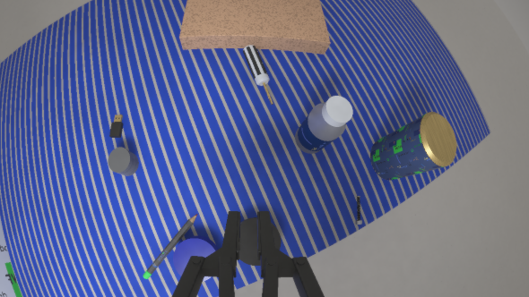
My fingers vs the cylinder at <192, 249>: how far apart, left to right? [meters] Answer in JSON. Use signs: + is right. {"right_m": -0.068}
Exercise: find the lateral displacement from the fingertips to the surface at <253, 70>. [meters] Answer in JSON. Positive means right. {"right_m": 0.005}
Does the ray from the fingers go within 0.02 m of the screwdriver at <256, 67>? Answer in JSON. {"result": false}
